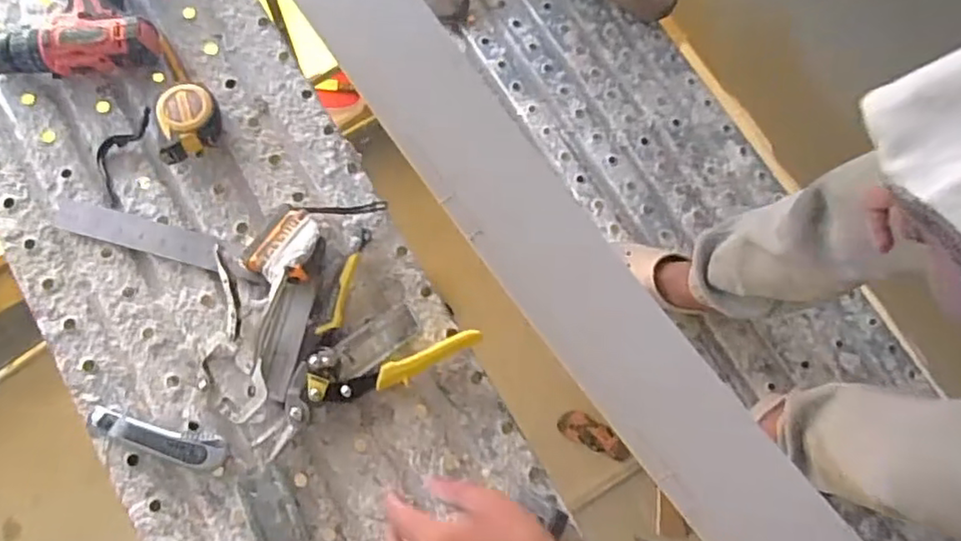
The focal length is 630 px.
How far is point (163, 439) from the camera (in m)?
0.617
